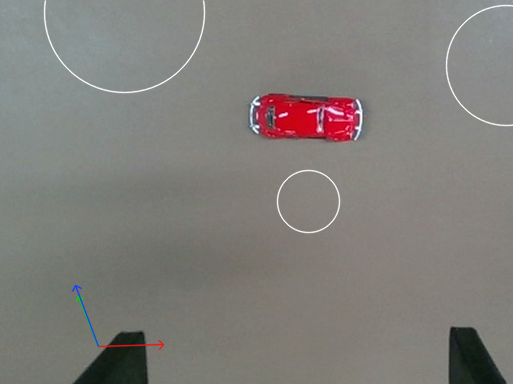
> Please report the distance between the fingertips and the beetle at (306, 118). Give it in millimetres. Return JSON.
{"answer_mm": 355}
